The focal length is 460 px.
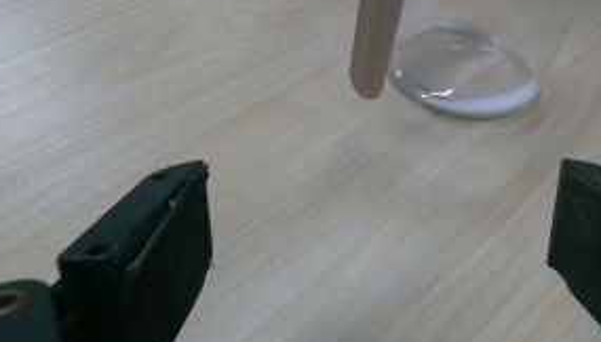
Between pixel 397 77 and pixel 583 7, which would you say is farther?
pixel 583 7

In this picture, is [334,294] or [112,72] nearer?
[334,294]

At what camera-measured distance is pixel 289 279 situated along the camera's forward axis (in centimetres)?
15.7

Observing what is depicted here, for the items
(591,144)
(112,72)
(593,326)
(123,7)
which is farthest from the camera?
(123,7)

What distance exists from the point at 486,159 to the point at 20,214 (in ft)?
0.593

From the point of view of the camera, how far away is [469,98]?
0.194m

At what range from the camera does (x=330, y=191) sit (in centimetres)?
18.0

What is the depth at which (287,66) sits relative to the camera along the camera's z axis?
0.226 metres

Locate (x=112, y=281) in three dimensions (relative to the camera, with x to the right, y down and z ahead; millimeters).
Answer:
(-26, 15, 67)

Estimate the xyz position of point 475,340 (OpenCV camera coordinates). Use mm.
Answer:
(56, 54, 143)

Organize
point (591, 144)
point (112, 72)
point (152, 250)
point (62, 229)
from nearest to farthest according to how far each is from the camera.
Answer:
1. point (152, 250)
2. point (62, 229)
3. point (591, 144)
4. point (112, 72)

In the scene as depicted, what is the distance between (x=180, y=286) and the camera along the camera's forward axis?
0.086 meters

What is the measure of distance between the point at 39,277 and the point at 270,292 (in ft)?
0.249

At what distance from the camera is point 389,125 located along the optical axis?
201 millimetres

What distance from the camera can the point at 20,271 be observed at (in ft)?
0.530

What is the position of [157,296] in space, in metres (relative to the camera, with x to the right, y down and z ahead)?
(-0.023, 0.020, 0.077)

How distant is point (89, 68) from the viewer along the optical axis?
0.738 feet

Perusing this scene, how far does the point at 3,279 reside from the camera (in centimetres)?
15.9

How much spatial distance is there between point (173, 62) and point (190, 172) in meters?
0.151

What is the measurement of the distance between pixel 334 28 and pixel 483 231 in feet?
0.451

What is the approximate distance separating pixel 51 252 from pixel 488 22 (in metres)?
0.177

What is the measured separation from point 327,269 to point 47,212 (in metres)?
0.104

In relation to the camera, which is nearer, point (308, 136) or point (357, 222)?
point (357, 222)
